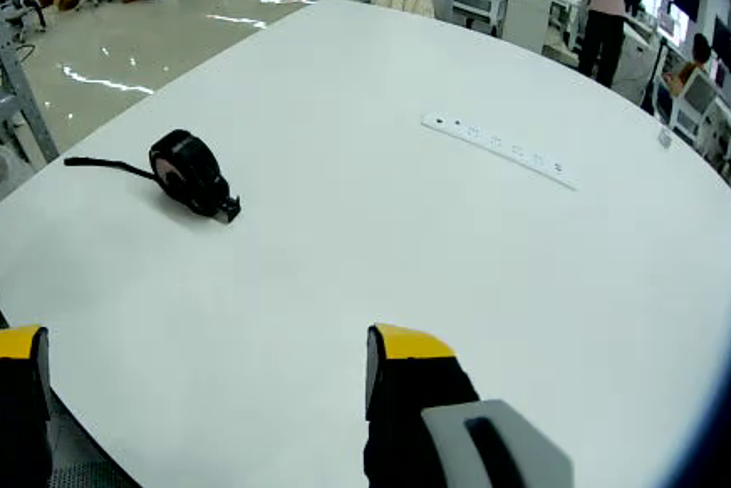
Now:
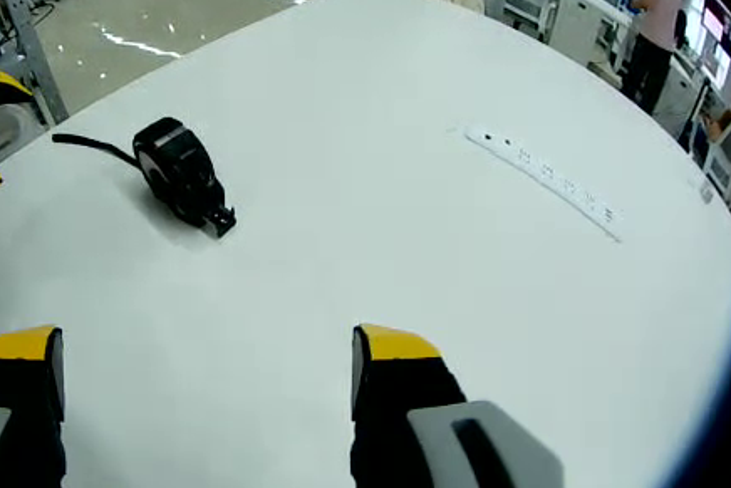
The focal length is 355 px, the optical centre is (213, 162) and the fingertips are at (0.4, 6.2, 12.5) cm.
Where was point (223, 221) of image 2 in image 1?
[231, 208]
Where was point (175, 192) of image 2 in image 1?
[190, 188]
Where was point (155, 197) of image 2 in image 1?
[169, 198]
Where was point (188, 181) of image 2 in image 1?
[201, 178]
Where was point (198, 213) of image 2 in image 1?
[211, 204]
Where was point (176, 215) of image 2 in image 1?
[192, 209]
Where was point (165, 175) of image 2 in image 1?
[182, 175]
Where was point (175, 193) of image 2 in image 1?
[190, 190]
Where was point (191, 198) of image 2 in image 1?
[204, 193]
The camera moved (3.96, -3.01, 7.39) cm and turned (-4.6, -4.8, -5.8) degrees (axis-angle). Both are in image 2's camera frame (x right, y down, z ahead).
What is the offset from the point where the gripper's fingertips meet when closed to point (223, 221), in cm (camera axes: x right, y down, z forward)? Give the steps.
In image 1: (231, 208)
Lens distortion: small
Corrected for the turn = (231, 208) rotated by (4.6, 4.8, 5.8) degrees = (257, 183)
Parallax in y = 183 - 221 = -38 px
Pixels from centre = 183 - 162 = 21 px
Depth = (focal length * move down - pixels from centre * move ahead) / parallax = (355 * (-3.01) - 21 * 7.39) / (-38) = (-1068.55 - 155.19) / (-38) = -1223.74 / (-38) = 32.2 cm
Right of the camera = (x - centre x) * depth / focal length = (223 - 213) * 32.2 / 355 = 0.9 cm
Down from the camera = (y - centre y) * depth / focal length = (221 - 162) * 32.2 / 355 = 5.4 cm
From the fingertips = (right, down, depth) - fingertips = (0.9, 5.4, 32.2) - (0.4, 6.2, 12.5) = (0.5, -0.8, 19.7) cm
Between the fingers? no
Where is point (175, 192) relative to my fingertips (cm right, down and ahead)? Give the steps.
In image 1: (190, 188)
Lens distortion: small
Corrected for the turn = (190, 188) rotated by (4.6, 4.8, 5.8) degrees = (219, 159)
Parallax in x = 219 - 175 = 44 px
Pixels from centre = 219 - 213 = 6 px
Depth = (focal length * move right - pixels from centre * move ahead) / parallax = (355 * 3.96 - 6 * 7.39) / 44 = (1405.8 - 44.34) / 44 = 1361.46 / 44 = 30.9 cm
Right of the camera = (x - centre x) * depth / focal length = (175 - 213) * 30.9 / 355 = -3.3 cm
Down from the camera = (y - centre y) * depth / focal length = (192 - 162) * 30.9 / 355 = 2.6 cm
From the fingertips = (right, down, depth) - fingertips = (-3.3, 2.6, 30.9) - (0.4, 6.2, 12.5) = (-3.7, -3.6, 18.4) cm
Between the fingers? no
